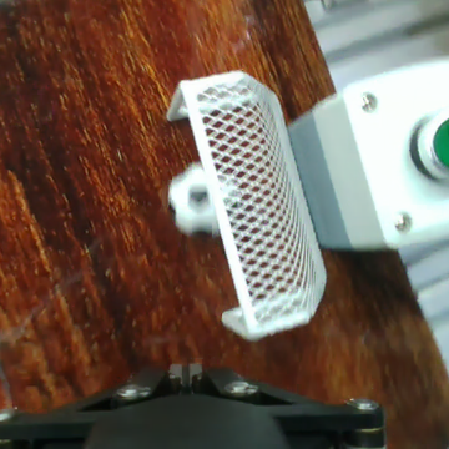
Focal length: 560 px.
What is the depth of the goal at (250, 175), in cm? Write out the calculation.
Real size ≈ 11.0 cm
Endpoints: (230, 73), (281, 331)
Size in the image = √((281 - 230)² + (331 - 73)²) = 263 px
Depth = focal length · real size / size in the image = 560 · 11.0 / 263 = 23.4 cm
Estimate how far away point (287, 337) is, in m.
0.299
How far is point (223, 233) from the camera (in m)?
0.229
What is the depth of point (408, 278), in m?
0.313
